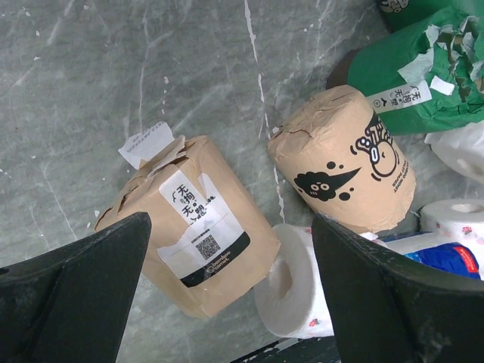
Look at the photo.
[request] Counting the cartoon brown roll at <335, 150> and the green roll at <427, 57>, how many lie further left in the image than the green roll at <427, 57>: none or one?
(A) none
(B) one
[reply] B
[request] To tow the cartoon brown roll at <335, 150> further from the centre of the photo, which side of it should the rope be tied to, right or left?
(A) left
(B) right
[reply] B
